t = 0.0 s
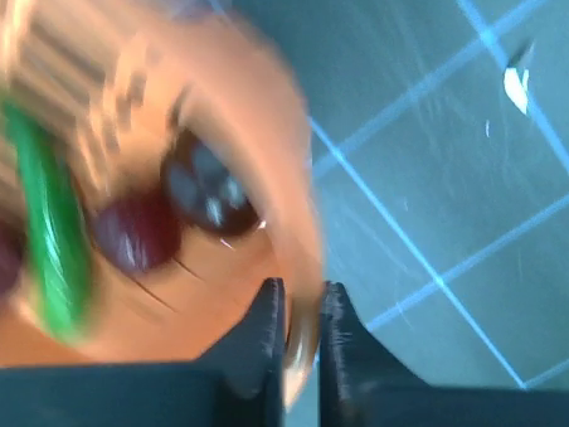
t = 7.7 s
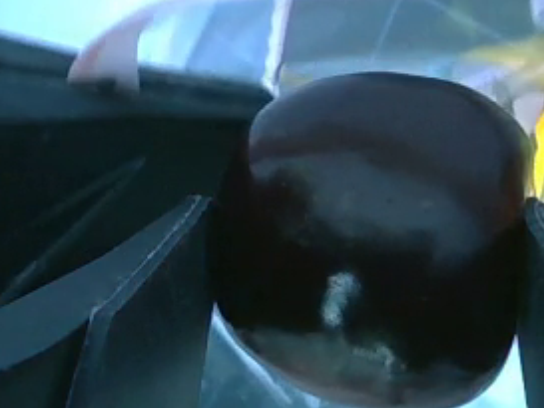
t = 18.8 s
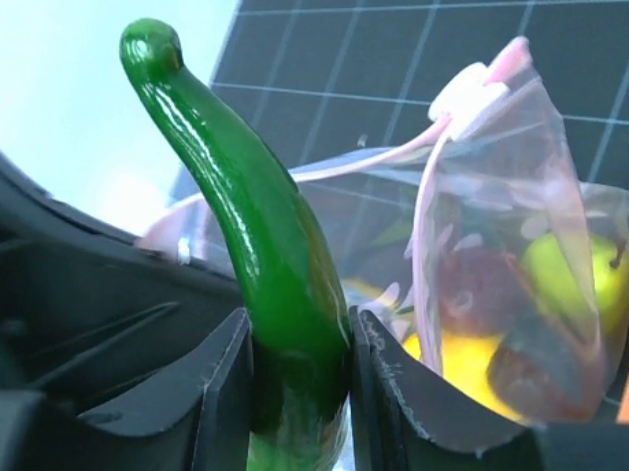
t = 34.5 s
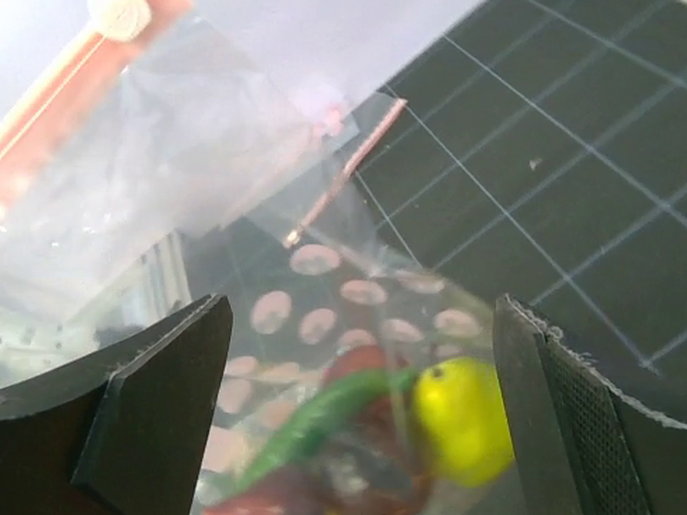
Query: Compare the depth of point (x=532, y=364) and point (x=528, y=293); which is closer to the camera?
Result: Point (x=532, y=364).
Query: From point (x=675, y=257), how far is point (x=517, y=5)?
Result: Roughly 43.7 cm.
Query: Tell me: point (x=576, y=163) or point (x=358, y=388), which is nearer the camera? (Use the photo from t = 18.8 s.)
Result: Point (x=358, y=388).
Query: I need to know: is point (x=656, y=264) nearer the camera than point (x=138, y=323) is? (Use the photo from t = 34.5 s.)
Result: No.
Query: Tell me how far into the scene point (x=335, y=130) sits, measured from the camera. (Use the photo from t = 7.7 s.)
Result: Roughly 13.1 cm.
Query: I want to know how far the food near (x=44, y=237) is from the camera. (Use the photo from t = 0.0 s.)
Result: Roughly 25.0 cm.
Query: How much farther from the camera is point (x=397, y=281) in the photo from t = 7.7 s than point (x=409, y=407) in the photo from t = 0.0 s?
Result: 9.1 cm.
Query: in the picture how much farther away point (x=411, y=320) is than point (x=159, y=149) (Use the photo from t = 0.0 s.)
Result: Roughly 8.6 cm.
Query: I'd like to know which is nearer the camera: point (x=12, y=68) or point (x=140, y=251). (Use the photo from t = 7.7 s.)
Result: Point (x=140, y=251).
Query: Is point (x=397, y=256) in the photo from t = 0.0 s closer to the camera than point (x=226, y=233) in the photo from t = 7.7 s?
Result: No.
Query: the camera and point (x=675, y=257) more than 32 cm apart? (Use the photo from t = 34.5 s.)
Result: Yes.
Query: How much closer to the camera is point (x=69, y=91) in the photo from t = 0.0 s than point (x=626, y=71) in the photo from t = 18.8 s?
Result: 20.3 cm.
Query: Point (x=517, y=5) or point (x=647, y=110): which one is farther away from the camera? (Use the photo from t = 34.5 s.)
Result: Point (x=517, y=5).
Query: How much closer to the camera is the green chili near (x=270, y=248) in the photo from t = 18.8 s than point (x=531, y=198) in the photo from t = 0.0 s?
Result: 17.7 cm.
